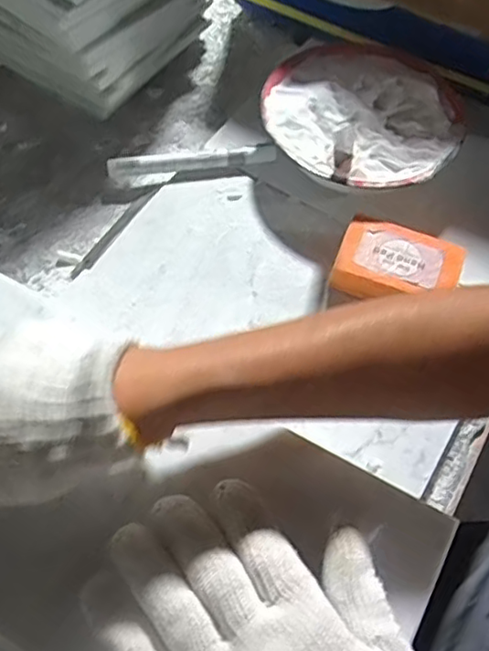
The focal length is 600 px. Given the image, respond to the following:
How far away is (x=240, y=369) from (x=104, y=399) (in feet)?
0.192

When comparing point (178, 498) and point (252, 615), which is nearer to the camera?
point (252, 615)

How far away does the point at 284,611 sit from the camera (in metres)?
0.239

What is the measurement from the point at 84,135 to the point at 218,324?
9.57 inches

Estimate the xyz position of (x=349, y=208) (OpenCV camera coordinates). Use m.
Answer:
(0.090, -0.099, 0.517)

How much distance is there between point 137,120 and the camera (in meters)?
0.581

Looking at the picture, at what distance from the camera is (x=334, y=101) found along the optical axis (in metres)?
0.513

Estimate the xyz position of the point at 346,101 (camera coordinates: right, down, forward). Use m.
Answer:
(0.086, -0.187, 0.513)

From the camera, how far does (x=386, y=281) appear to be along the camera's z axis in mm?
450

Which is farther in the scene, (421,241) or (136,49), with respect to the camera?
(136,49)

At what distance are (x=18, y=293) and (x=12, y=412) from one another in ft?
0.435

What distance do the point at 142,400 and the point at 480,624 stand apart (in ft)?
1.198

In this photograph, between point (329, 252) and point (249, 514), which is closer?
point (249, 514)

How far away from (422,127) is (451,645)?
1.381 feet

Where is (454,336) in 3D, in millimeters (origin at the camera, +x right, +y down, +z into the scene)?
(93, 5, 262)

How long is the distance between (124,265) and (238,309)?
9.8cm

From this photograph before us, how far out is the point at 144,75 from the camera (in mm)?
581

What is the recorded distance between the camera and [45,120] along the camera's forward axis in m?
0.586

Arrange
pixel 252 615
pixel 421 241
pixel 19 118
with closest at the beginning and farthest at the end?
pixel 252 615
pixel 421 241
pixel 19 118

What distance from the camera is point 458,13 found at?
54.7 centimetres

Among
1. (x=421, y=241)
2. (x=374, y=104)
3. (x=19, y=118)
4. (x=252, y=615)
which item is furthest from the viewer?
(x=19, y=118)

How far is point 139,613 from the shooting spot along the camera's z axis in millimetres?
257

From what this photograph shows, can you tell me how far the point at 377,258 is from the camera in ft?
1.502
